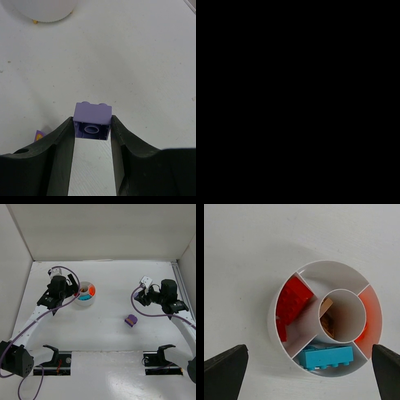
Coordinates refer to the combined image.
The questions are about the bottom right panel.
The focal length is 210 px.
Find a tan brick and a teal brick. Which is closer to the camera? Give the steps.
Tan brick: pixel (326, 323), depth ≈ 29.7 cm
Teal brick: pixel (328, 356), depth ≈ 25.8 cm
Comparison: 25.8 < 29.7
Closer to the camera: teal brick
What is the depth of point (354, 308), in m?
0.260
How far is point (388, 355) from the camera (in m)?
0.117
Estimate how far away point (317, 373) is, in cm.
25.9
